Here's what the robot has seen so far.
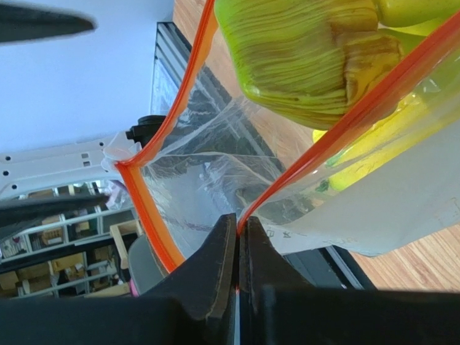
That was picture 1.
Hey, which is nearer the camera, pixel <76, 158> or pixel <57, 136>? Pixel <76, 158>.
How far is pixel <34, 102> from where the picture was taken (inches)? 31 inches.
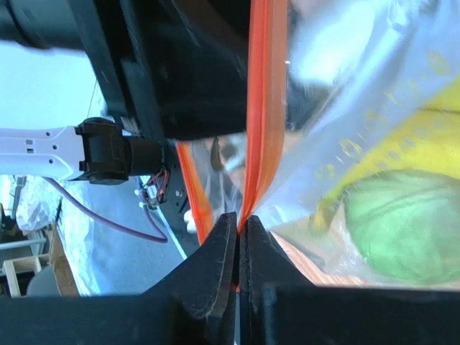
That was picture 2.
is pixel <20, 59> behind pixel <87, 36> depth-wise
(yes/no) Yes.
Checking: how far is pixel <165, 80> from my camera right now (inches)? 6 inches.
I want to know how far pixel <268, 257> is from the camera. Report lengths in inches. 4 inches.
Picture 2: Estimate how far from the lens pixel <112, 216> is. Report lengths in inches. 32 inches.
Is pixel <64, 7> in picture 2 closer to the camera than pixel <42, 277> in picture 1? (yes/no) Yes.
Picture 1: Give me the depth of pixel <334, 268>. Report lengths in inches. 18 inches.
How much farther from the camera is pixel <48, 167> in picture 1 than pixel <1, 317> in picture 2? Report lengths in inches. 18 inches.
